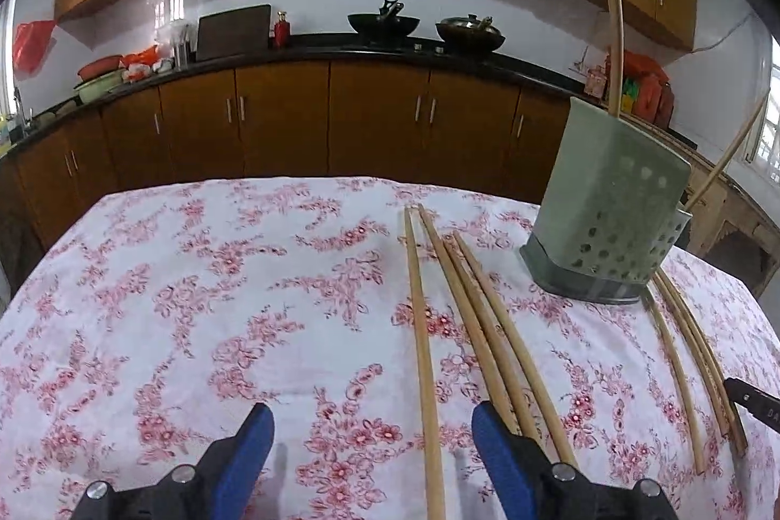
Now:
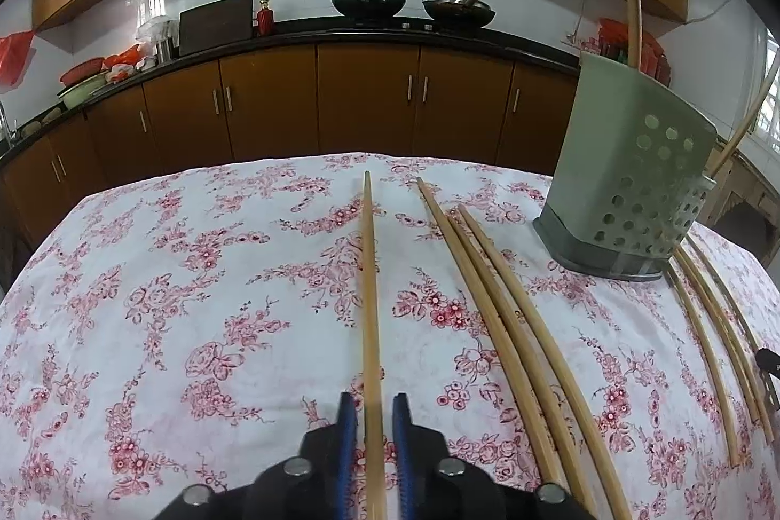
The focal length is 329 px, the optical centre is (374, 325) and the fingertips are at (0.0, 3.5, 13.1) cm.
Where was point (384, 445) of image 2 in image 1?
[378, 427]
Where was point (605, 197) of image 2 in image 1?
[582, 229]
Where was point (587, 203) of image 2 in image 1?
[566, 233]
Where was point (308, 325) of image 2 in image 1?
[320, 328]
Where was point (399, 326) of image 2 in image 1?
[396, 333]
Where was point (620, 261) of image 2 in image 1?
[597, 286]
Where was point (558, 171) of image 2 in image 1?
[544, 202]
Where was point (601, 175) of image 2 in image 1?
[579, 209]
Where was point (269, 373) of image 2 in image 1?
[286, 365]
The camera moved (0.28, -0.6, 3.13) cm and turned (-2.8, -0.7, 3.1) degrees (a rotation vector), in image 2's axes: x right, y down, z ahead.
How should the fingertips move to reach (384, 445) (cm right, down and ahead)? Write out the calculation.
In image 1: (378, 427)
Lens distortion: small
Without the rotation = (378, 427) rotated by (2.8, 0.7, -3.1) degrees = (387, 409)
Disparity in y = 409 − 445 = -36 px
Pixels from centre = 409 − 325 = 84 px
Depth = (focal length × move down − pixels from centre × move ahead) / disparity = (329 × (-0.6) − 84 × 3.13) / (-36) = (-197.4 − 262.92) / (-36) = -460.32 / (-36) = 12.8 cm
Right of the camera ≈ 0.4 cm
Down from the camera ≈ 4.9 cm
From the fingertips = (right, down, depth) − fingertips = (0.4, 4.9, 12.8) − (0.0, 3.5, 13.1) = (0.4, 1.4, -0.3) cm
Between the fingers? maybe
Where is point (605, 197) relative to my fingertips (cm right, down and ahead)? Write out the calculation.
In image 1: (582, 229)
Lens distortion: too large to triangulate
Estimated depth ≈ 15.2 cm
Right of the camera ≈ 14.0 cm
Down from the camera ≈ -7.8 cm
From the fingertips = (right, down, depth) − fingertips = (14.0, -7.8, 15.2) − (0.0, 3.5, 13.1) = (14.0, -11.3, 2.1) cm
Between the fingers? no
